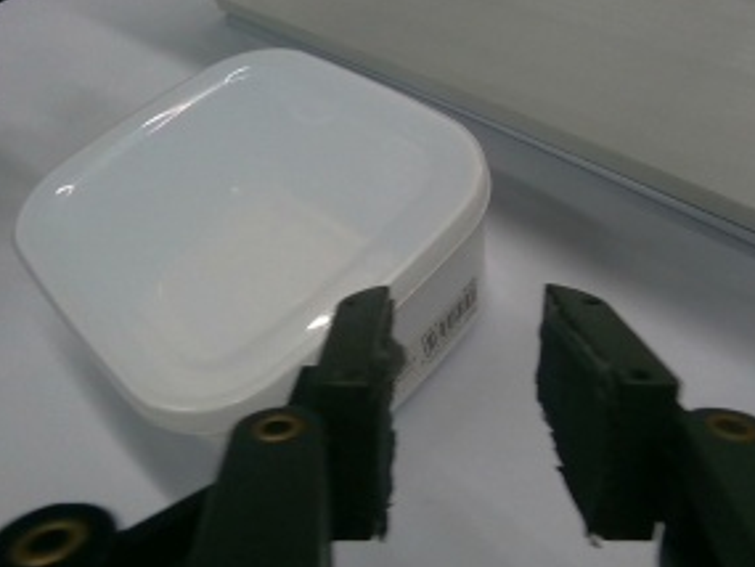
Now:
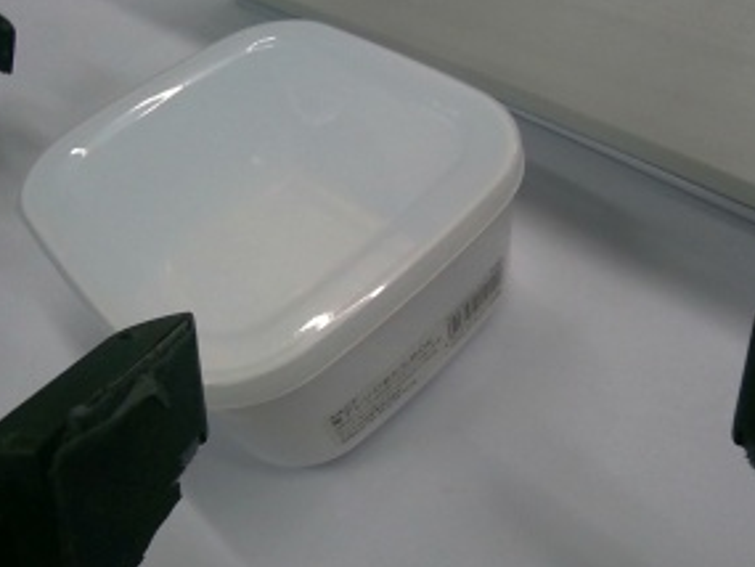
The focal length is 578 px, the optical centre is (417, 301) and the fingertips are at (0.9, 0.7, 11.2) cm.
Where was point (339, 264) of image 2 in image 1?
[320, 285]
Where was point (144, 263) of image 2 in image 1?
[132, 288]
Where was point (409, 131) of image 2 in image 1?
[382, 157]
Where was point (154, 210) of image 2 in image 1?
[140, 243]
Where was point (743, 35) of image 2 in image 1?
[717, 46]
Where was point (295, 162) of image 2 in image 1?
[274, 191]
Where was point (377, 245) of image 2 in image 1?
[360, 261]
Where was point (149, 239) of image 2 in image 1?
[135, 271]
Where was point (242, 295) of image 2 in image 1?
[231, 318]
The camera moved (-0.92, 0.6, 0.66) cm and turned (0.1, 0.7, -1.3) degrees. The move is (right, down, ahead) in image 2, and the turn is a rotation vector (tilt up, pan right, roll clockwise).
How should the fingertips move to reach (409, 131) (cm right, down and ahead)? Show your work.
Same point in image 1: (382, 157)
Lens distortion: small
Corrected for the turn = (382, 157) rotated by (-0.1, -0.7, 1.3) degrees = (378, 157)
Shift in x = 378 − 409 = -31 px
Pixels from centre = 378 − 417 = -39 px
Depth = (focal length × move right − pixels from centre × move ahead) / shift = (578 × (-0.92) − (-39) × 0.66) / (-31) = (-531.76 − (-25.74)) / (-31) = -506.02 / (-31) = 16.3 cm
Right of the camera = (x − centre x) × depth / focal length = (409 − 417) × 16.3 / 578 = -0.2 cm
Down from the camera = (y − centre y) × depth / focal length = (131 − 301) × 16.3 / 578 = -4.8 cm
From the fingertips = (right, down, depth) − fingertips = (-0.2, -4.8, 16.3) − (0.9, 0.7, 11.2) = (-1.1, -5.5, 5.1) cm
Would closing now pinch that exact spot? no
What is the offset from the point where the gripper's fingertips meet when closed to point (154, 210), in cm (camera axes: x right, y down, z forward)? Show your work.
Same point in image 1: (140, 243)
Lens distortion: small
Corrected for the turn = (140, 243) rotated by (-0.1, -0.7, 1.3) degrees = (133, 237)
Shift in y = 237 − 210 = 27 px
Pixels from centre = 237 − 301 = -64 px
Depth = (focal length × move down − pixels from centre × move ahead) / shift = (578 × 0.6 − (-64) × 0.66) / 27 = (346.8 − (-42.24)) / 27 = 389.04 / 27 = 14.4 cm
Right of the camera = (x − centre x) × depth / focal length = (154 − 417) × 14.4 / 578 = -6.6 cm
Down from the camera = (y − centre y) × depth / focal length = (210 − 301) × 14.4 / 578 = -2.3 cm
From the fingertips = (right, down, depth) − fingertips = (-6.6, -2.3, 14.4) − (0.9, 0.7, 11.2) = (-7.5, -3.0, 3.2) cm
Would closing now pinch that exact spot? no
